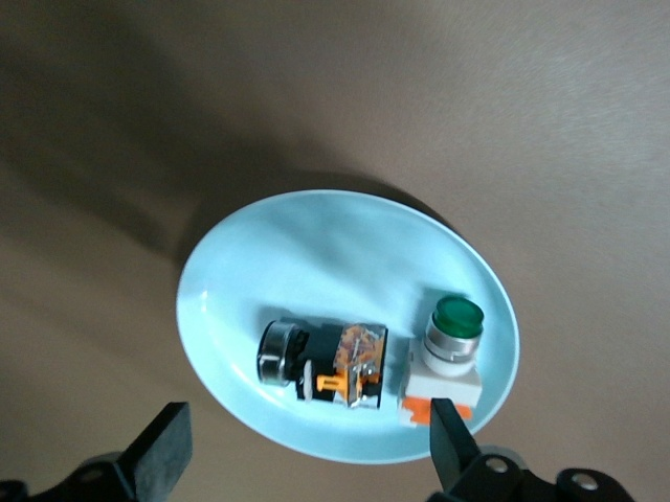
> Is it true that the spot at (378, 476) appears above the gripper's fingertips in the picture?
no
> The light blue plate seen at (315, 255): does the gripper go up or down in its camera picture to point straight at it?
up
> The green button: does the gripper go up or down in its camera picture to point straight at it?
up
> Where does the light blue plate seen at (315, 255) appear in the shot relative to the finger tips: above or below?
above
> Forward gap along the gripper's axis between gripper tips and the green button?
3.4 cm
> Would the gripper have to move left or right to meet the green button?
right
